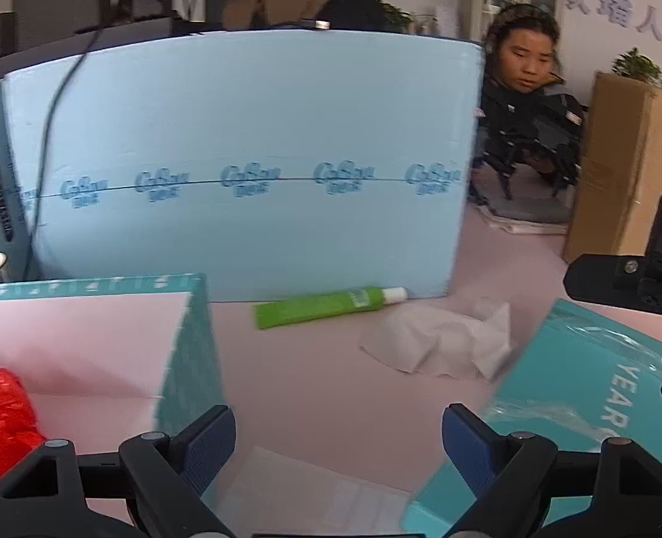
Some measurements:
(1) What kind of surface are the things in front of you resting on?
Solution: A pale pink tabletop
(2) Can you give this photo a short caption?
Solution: Robot gripper over a cluttered pink table
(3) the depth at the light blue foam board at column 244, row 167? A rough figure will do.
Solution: About 0.39 m.
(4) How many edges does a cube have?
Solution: Twelve edges
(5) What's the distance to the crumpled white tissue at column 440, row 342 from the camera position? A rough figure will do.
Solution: Roughly 0.40 m from the viewpoint.
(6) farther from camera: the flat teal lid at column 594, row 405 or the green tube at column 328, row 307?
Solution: the green tube
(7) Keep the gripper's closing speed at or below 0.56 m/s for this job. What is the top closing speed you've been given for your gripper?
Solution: The top closing speed is 0.56 m/s.
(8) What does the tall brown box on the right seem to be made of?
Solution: It seems to be made of cardboard.
